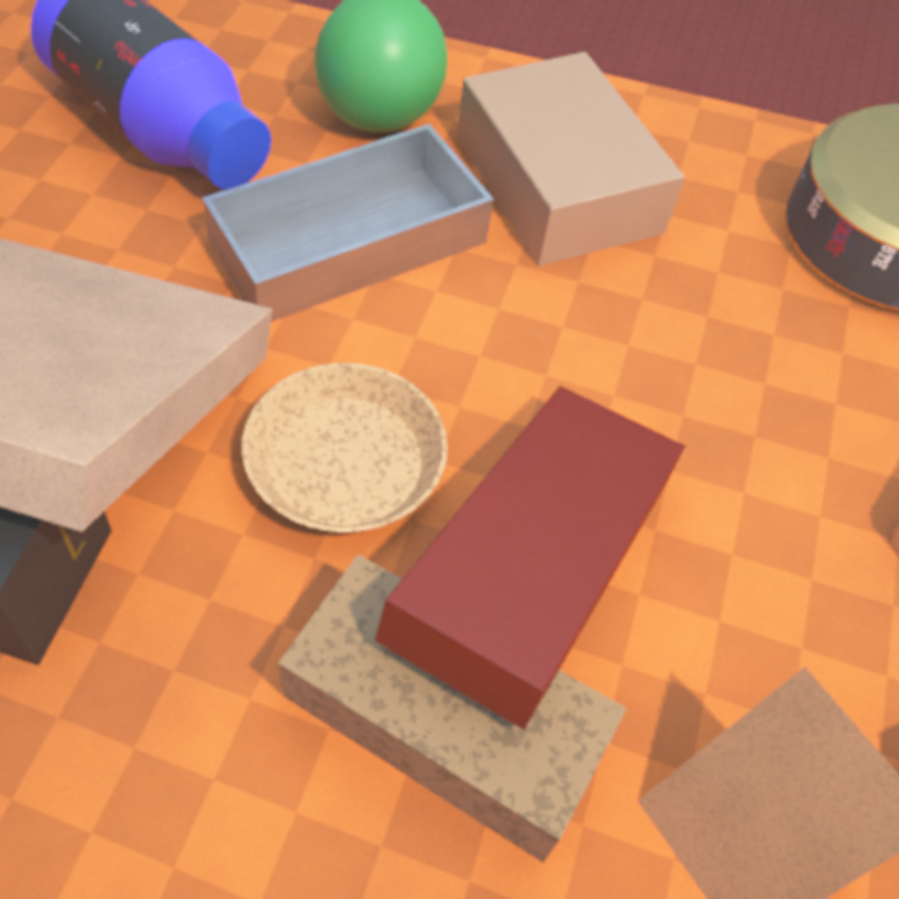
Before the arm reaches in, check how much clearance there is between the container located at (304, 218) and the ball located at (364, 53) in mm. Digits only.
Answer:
10
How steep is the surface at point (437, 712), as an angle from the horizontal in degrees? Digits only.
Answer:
0
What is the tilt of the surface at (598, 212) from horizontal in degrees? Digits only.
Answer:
90
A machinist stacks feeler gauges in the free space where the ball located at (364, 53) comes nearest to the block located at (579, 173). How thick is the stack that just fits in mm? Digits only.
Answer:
8
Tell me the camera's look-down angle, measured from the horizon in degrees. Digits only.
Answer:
55
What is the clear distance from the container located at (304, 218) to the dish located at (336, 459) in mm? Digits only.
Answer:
35
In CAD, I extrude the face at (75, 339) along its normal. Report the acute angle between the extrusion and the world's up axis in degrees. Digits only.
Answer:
29
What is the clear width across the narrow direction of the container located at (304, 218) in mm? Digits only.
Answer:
44
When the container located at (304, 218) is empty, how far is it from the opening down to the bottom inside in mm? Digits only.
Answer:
20
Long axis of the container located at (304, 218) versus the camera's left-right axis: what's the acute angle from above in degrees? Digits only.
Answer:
30
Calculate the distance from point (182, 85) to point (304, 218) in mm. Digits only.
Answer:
67
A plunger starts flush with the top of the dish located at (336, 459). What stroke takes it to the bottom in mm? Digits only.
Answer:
10
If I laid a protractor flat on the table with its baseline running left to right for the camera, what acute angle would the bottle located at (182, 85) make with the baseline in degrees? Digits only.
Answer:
46
